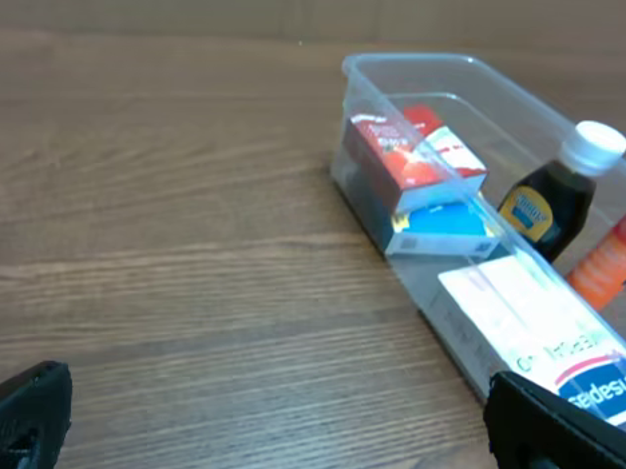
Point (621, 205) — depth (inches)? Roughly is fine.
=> Estimated at 11 in.
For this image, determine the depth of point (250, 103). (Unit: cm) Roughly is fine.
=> Somewhere near 45 cm.
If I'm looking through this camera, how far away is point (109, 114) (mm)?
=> It's 387 mm away.
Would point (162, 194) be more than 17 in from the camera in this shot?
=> No
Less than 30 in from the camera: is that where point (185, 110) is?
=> Yes
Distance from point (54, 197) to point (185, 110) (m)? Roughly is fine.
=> Estimated: 0.16 m.
